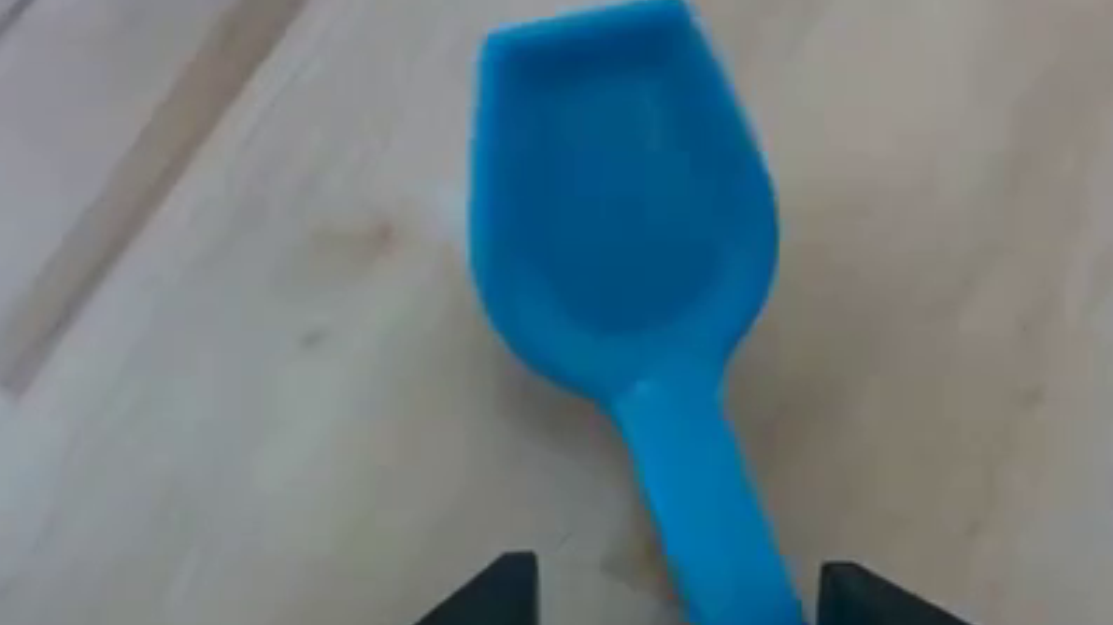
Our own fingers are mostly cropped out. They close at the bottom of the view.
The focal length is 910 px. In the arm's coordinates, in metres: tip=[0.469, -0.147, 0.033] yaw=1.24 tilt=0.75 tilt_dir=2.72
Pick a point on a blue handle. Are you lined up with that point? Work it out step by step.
Blue handle: at (747, 615)
Spot straight below the gripper: (684, 608)
Offset right in the image ≈ 0.008 m
Offset up in the image ≈ -0.001 m
Image right, in the arm's axes = (cos(yaw), sin(yaw)) = (cos(1.24), sin(1.24)) = (0.325, 0.946)
Image up, in the arm's axes = (-sin(yaw), cos(yaw)) = (-0.946, 0.325)
Move = offset right * image right + offset up * image up = 0.008 * (0.325, 0.946) + (-0.001) * (-0.946, 0.325) = (0.004, 0.007) m
Goal = tip + move = (0.469, -0.147) + (0.004, 0.007) = (0.473, -0.140) m
Length of the move = sqrt(0.004^2 + 0.007^2) = 0.008 m
Lined up (within 0.02 m)? 0.008 < 0.02, so yes
